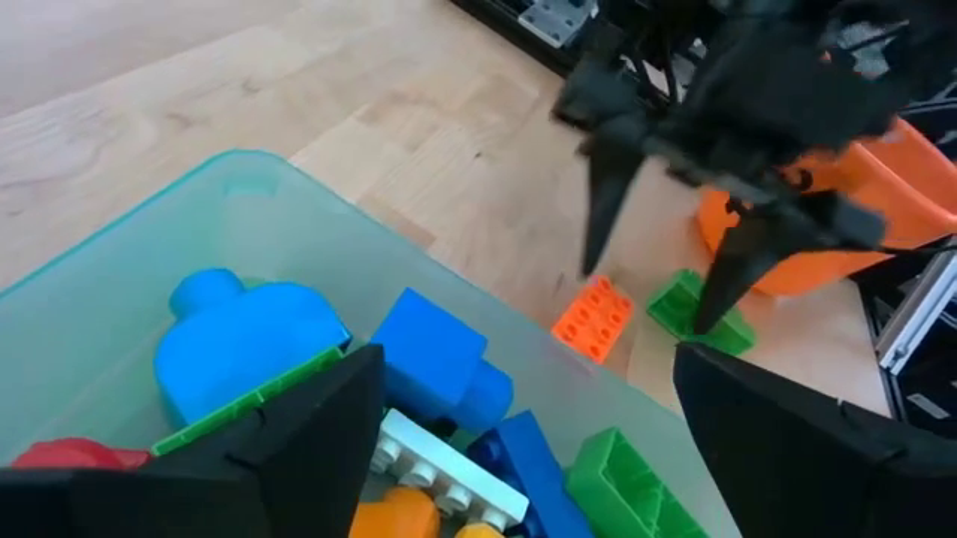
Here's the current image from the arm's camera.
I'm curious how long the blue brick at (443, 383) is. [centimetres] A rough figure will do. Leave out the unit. 6
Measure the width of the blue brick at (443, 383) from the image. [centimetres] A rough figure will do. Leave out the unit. 4
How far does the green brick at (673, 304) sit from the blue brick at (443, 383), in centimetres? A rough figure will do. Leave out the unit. 20
